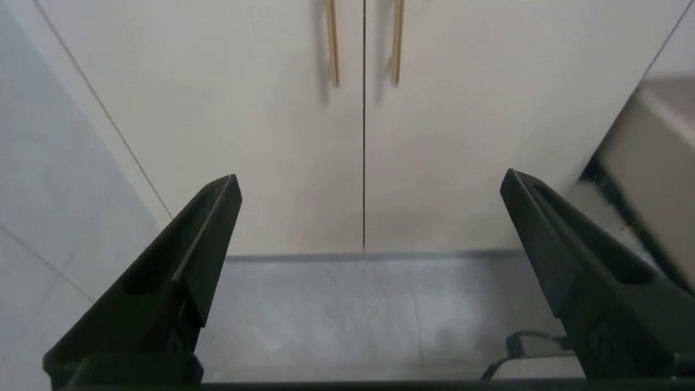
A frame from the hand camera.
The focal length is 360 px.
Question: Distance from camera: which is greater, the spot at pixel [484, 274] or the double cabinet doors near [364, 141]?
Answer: The spot at pixel [484, 274].

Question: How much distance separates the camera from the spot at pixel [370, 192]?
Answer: 66 centimeters.

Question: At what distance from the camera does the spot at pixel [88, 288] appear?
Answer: 53 centimeters.

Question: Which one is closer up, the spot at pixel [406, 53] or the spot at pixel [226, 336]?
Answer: The spot at pixel [406, 53].

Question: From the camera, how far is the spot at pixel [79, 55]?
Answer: 45 centimeters.

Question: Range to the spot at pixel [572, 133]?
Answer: 58 centimeters.

